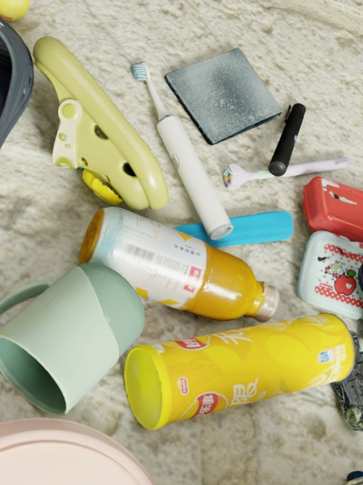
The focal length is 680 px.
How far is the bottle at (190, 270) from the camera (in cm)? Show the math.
Edges: (86, 231), (276, 310)
Physical span across the view ≈ 19.1 cm
Apparent span = sqrt((276 - 86)^2 + (310 - 231)^2) = 206 px
Depth = focal length * physical span / apparent span = 680 * 19.1 / 206 = 63.0 cm
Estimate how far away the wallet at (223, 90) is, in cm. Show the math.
Edges: (200, 61), (246, 131)
Physical span across the view ≈ 9.5 cm
Apparent span = sqrt((246 - 200)^2 + (131 - 61)^2) = 84 px
Depth = focal length * physical span / apparent span = 680 * 9.5 / 84 = 76.9 cm
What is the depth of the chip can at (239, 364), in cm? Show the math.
Edges: (125, 392), (351, 332)
Physical span across the view ≈ 21.3 cm
Apparent span = sqrt((351 - 125)^2 + (392 - 332)^2) = 234 px
Depth = focal length * physical span / apparent span = 680 * 21.3 / 234 = 61.9 cm
